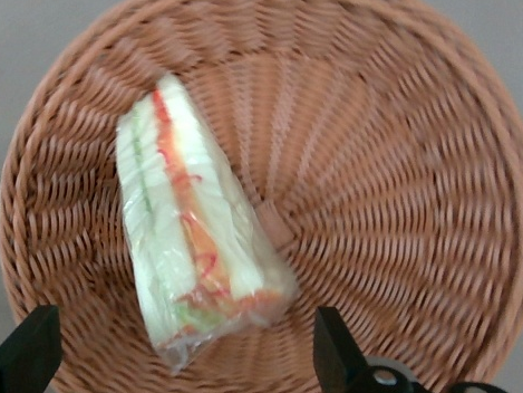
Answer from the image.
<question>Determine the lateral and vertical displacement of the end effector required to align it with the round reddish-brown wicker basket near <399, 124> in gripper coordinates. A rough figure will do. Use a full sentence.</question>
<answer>The sideways and vertical offset from the gripper's axis to the round reddish-brown wicker basket near <399, 124> is 120 mm right and 65 mm up.</answer>
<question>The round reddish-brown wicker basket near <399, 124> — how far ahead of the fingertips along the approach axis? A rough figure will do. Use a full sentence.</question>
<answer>Depth-wise, along the approach, the round reddish-brown wicker basket near <399, 124> lies in front of the fingers by 110 mm.</answer>
